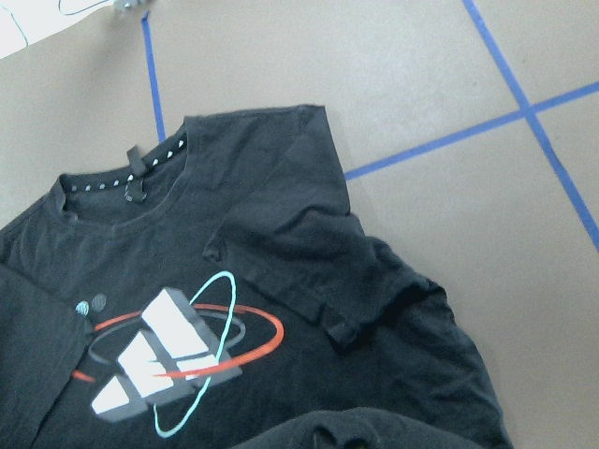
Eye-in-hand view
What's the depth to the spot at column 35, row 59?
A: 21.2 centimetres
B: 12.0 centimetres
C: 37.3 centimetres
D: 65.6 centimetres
D
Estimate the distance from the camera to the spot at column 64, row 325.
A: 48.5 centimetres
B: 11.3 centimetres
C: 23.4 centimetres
A
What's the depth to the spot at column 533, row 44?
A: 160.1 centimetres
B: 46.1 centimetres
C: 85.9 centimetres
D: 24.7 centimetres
B
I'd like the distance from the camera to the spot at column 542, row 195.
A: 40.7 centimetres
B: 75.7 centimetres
A
